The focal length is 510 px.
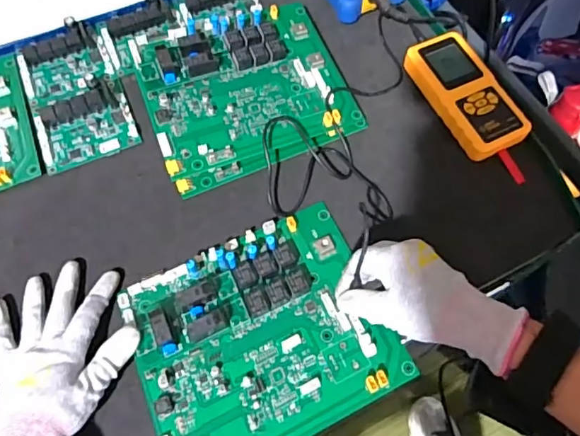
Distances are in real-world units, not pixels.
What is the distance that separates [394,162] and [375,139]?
32 millimetres

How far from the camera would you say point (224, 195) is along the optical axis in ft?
1.666

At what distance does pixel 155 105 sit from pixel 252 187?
0.125 m

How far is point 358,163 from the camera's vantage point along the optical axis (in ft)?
1.670

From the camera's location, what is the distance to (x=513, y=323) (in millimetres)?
347

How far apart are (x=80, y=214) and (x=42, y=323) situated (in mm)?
108

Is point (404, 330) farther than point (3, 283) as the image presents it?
No

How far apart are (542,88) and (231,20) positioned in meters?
0.609

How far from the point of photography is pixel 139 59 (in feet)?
1.691

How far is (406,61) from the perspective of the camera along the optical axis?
534 mm

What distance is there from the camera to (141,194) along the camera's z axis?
1.665 ft

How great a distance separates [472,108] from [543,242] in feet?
0.480

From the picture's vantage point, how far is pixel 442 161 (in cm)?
51.4

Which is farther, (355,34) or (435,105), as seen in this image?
(355,34)

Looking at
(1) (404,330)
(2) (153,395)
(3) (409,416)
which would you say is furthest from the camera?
(3) (409,416)

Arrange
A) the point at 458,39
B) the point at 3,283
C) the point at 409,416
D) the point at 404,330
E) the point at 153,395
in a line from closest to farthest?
the point at 404,330, the point at 153,395, the point at 3,283, the point at 458,39, the point at 409,416

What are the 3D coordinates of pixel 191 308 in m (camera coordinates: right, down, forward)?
(-0.082, 0.073, 0.444)

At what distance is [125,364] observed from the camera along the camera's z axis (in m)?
0.436

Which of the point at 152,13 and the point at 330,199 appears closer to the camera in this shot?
the point at 330,199

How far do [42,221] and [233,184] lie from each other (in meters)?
0.184

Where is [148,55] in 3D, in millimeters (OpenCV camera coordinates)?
(-147, -171, 516)

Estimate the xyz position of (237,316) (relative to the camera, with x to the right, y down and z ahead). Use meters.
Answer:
(-0.043, 0.080, 0.445)

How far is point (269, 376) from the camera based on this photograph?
433 mm
